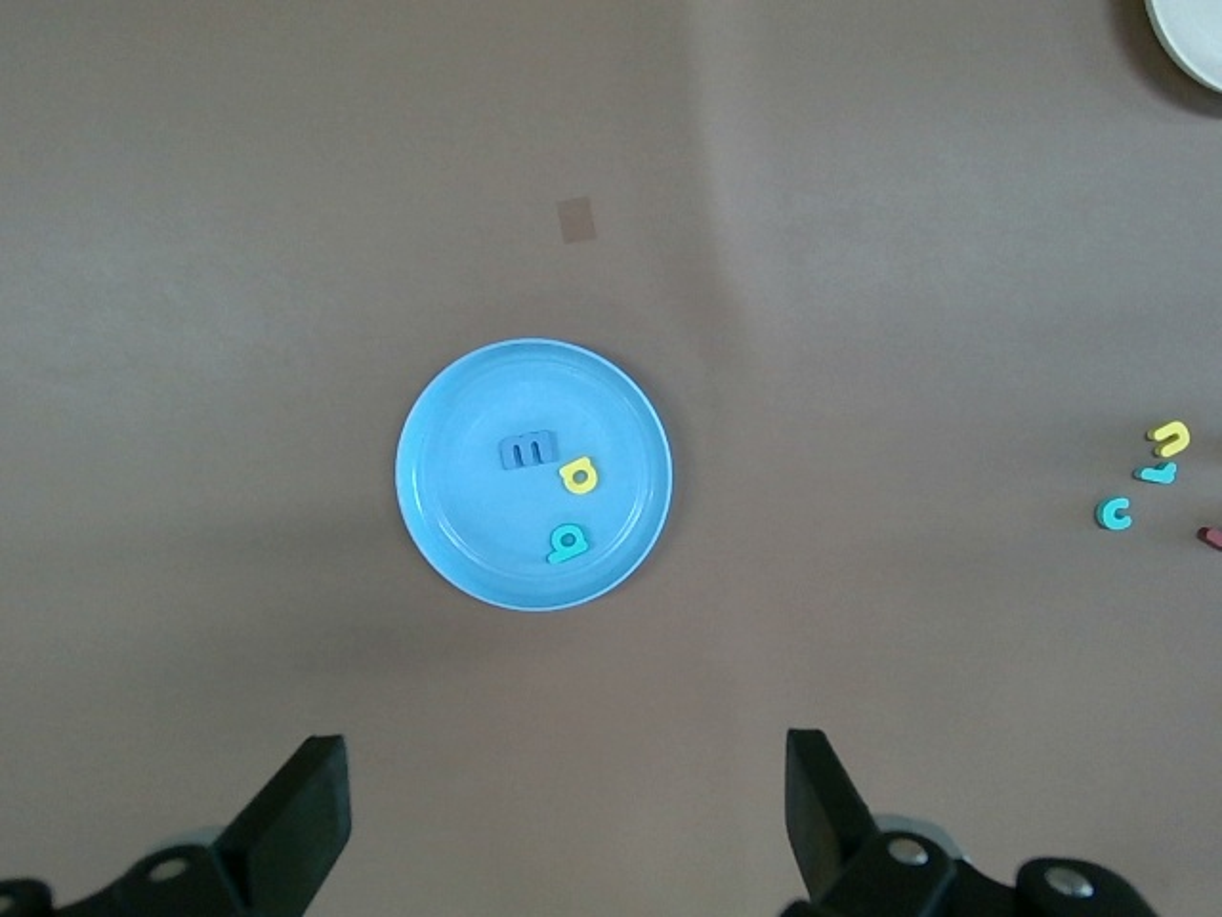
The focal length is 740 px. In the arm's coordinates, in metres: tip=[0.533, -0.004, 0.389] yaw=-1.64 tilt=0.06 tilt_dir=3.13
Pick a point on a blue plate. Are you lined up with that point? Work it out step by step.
Blue plate: pixel (455, 532)
Spot straight below the gripper: (601, 471)
Error right in the picture ≈ -0.109 m
Error up in the picture ≈ -0.044 m
Picture right, in the arm's axes = (cos(yaw), sin(yaw)) = (cos(-1.64), sin(-1.64)) = (-0.069, -0.998)
Picture up, in the arm's axes = (-sin(yaw), cos(yaw)) = (0.998, -0.069)
Move = error right * picture right + error up * picture up = -0.109 * (-0.069, -0.998) + (-0.044) * (0.998, -0.069) = (-0.036, 0.112) m
New position = tip + move = (0.533, -0.004) + (-0.036, 0.112) = (0.497, 0.108) m
Distance to move = sqrt((-0.036)^2 + 0.112^2) = 0.118 m
Lined up (within 0.02 m)? 0.118 >= 0.02, so no
